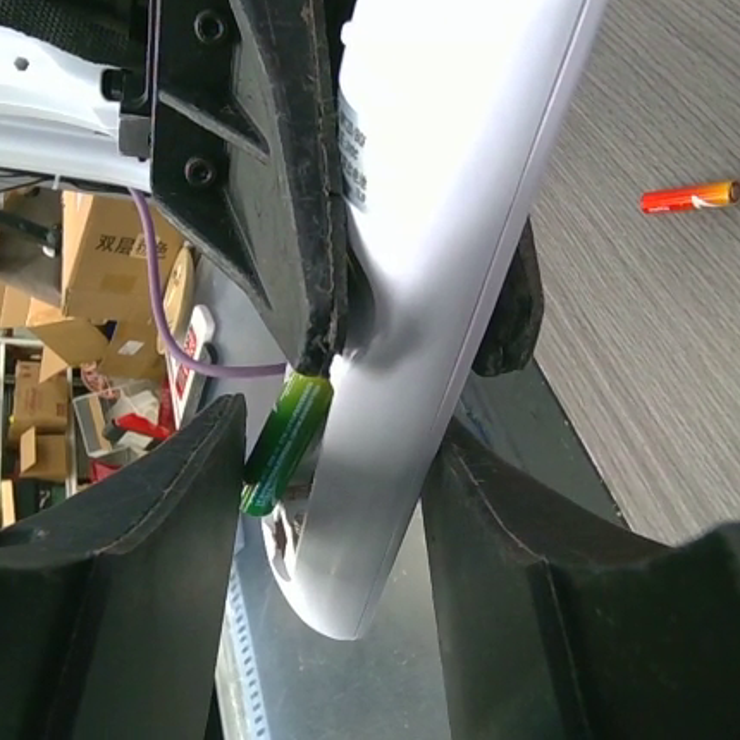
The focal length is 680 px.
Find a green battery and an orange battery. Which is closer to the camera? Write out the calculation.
Green battery: at (296, 420), depth ≈ 12.9 cm
Orange battery: at (703, 197), depth ≈ 28.4 cm
Comparison: 12.9 < 28.4
Closer: green battery
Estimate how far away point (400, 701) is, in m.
0.457
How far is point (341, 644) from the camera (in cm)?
52.7
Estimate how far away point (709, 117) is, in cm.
29.4
